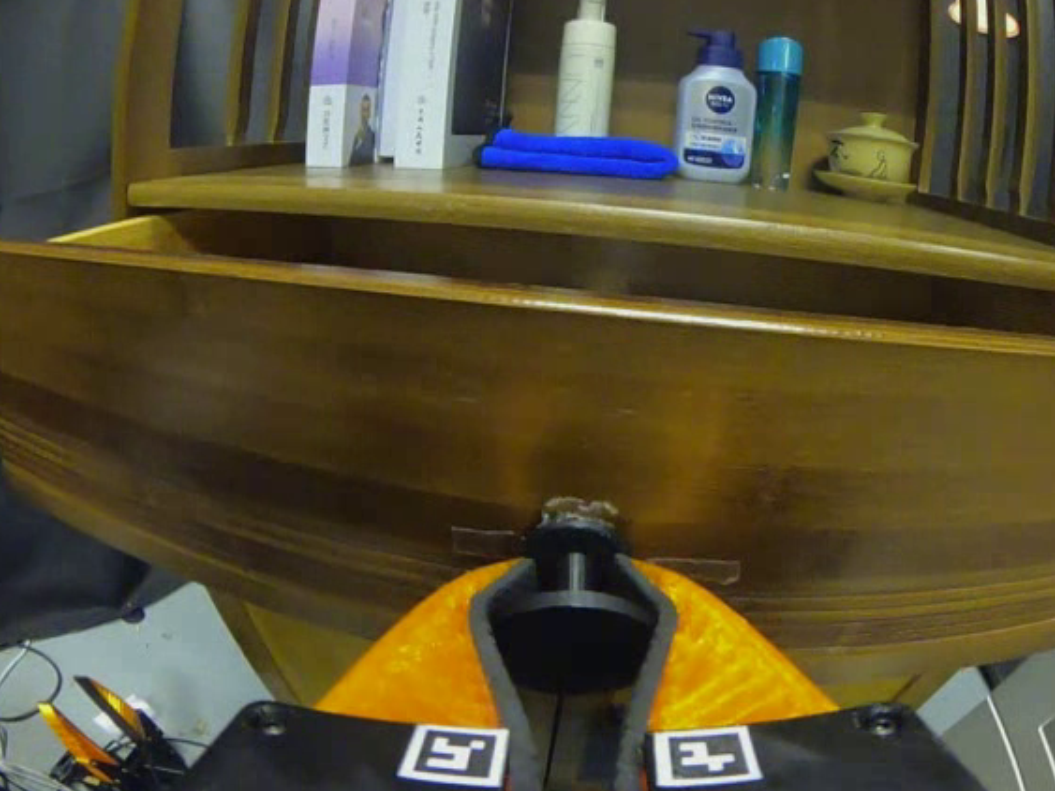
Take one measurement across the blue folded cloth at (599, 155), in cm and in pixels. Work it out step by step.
True size ≈ 13.8 cm
Edges: (482, 148), (677, 161)
Apparent size = sqrt((677 - 482)^2 + (161 - 148)^2) = 195 px
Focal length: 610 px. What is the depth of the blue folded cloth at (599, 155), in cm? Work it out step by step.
Depth = focal length * true size / apparent size = 610 * 13.8 / 195 = 43.2 cm
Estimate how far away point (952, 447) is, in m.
0.135
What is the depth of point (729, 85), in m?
0.432
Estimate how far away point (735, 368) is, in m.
0.135
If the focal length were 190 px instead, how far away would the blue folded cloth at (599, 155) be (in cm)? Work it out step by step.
Depth = focal length * true size / apparent size = 190 * 13.8 / 195 = 13.4 cm
